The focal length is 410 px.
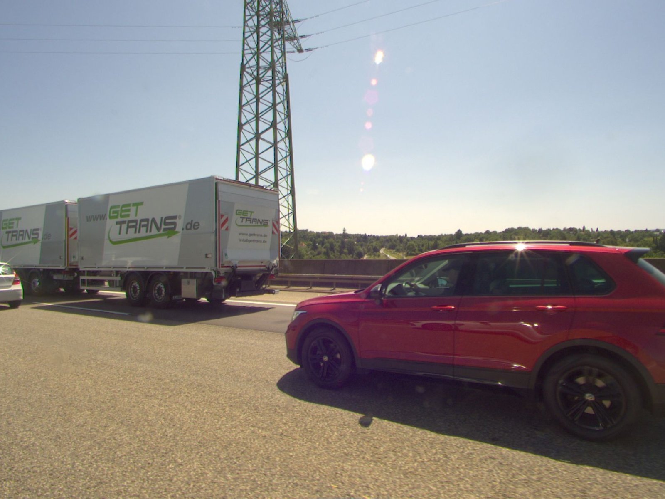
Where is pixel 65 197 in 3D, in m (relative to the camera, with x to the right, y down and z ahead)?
(-9.92, -1.87, 15.70)

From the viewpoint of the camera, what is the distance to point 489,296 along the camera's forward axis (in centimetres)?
381

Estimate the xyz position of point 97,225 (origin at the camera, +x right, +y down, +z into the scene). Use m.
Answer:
(-8.06, -0.78, 14.39)

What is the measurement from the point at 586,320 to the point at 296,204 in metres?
54.9

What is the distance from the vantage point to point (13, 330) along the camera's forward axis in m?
8.97

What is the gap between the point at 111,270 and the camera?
15.4m

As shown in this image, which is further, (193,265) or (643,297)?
(193,265)

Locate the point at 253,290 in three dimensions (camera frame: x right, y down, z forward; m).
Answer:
(-2.37, 1.21, 12.40)

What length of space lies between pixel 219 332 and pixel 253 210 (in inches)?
181

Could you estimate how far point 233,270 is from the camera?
11.4m

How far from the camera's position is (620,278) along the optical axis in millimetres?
3293

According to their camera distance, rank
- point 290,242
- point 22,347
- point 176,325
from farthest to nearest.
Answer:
point 290,242, point 176,325, point 22,347

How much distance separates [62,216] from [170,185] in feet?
22.4

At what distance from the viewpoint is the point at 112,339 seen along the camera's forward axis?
7944 mm

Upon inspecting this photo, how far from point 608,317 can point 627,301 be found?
0.20 m

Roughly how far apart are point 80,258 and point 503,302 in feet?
51.1

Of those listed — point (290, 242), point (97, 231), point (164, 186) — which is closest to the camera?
point (164, 186)

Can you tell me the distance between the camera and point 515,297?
364 cm

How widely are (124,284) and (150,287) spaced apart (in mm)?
3763

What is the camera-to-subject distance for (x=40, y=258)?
1706cm

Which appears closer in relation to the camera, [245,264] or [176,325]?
[176,325]

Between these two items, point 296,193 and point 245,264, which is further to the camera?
point 296,193

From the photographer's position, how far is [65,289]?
20.5 m
